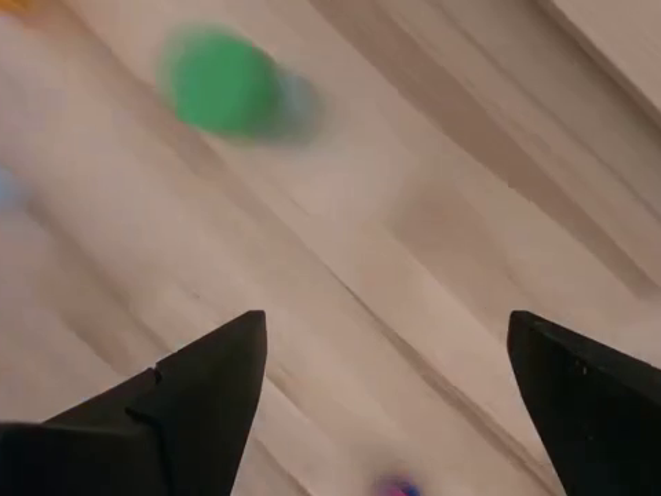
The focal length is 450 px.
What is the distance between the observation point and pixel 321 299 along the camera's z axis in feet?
1.011

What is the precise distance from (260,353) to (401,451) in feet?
0.833

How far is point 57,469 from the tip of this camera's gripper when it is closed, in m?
0.078

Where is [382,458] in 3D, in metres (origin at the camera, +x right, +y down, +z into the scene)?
(0.037, 0.151, 0.318)

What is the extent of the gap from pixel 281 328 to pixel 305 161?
0.384 ft

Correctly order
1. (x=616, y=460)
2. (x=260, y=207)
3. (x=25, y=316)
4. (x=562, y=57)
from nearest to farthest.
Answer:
1. (x=616, y=460)
2. (x=562, y=57)
3. (x=260, y=207)
4. (x=25, y=316)

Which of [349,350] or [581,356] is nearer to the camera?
[581,356]

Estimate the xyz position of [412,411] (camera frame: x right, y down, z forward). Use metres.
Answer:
(0.057, 0.113, 0.307)

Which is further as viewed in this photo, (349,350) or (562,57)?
(349,350)

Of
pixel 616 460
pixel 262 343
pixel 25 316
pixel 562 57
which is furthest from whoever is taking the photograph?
pixel 25 316

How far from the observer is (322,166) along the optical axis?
294 millimetres

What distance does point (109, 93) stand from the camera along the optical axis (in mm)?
319

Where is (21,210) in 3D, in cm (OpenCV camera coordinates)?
(-23.4, -2.9, 34.8)

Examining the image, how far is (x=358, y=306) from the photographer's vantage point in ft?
0.995

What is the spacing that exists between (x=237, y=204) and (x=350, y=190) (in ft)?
0.260

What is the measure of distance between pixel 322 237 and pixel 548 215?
0.143 m

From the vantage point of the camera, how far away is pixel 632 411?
64mm

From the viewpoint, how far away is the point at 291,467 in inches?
13.20

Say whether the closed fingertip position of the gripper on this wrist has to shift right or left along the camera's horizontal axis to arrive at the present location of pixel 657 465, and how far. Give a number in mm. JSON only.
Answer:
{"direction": "right", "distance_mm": 30}

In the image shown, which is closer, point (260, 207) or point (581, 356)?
point (581, 356)

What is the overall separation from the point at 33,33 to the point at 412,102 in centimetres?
27.2

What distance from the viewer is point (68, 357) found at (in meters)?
0.363

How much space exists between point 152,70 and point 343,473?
0.315 metres

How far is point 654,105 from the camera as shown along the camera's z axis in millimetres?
209

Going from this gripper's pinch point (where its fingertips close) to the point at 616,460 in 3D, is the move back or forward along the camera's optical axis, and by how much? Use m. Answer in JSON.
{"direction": "back", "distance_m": 0.041}

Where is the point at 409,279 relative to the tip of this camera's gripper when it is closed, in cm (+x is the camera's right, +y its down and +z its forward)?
(3.7, 0.1, 18.4)

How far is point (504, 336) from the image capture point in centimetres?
28.5
